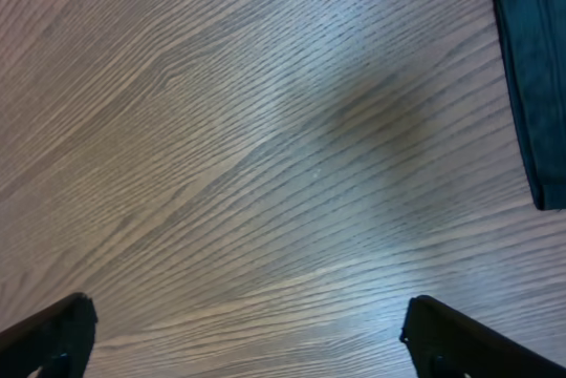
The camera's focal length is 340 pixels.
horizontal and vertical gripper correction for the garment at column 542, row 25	right: 16.9 cm / up: 7.5 cm
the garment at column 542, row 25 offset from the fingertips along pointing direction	14.7 cm
